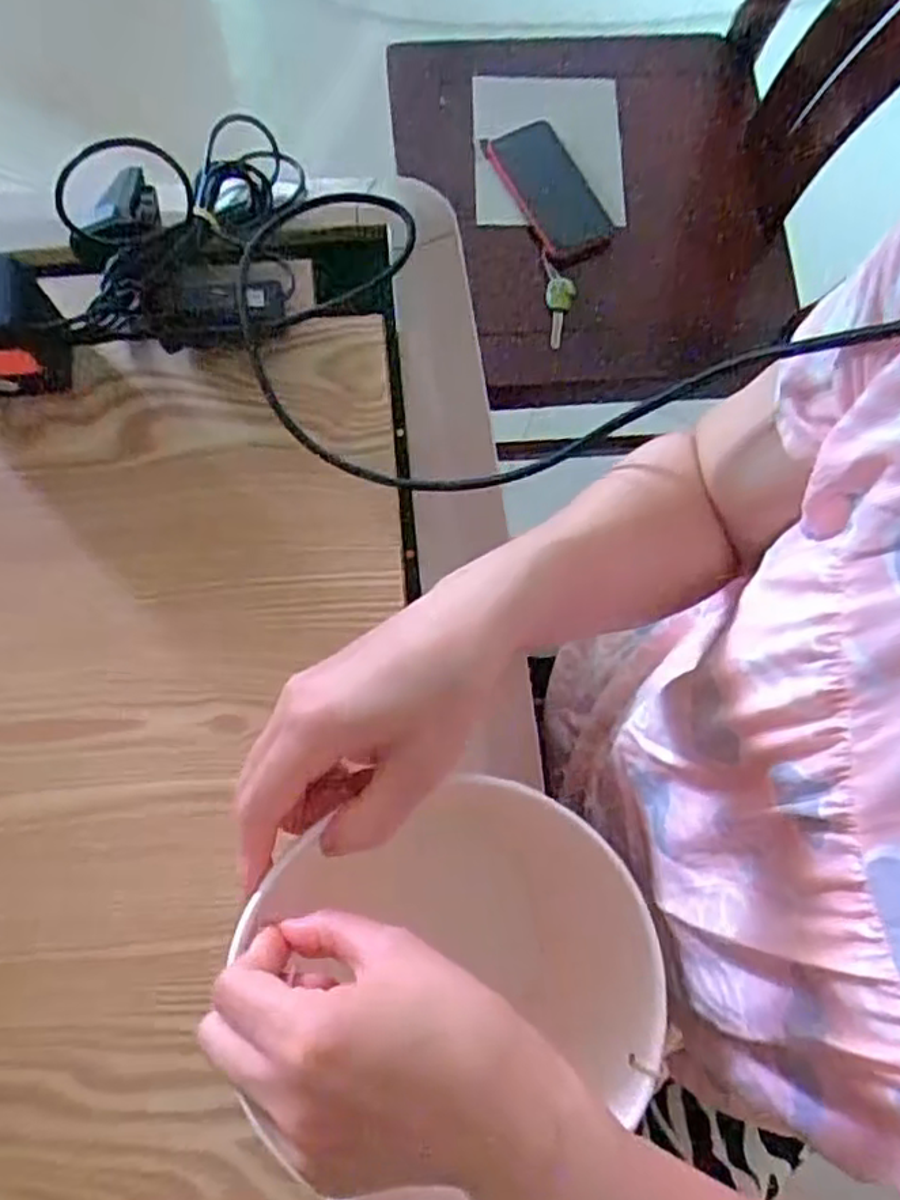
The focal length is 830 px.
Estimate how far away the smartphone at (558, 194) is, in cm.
88.4
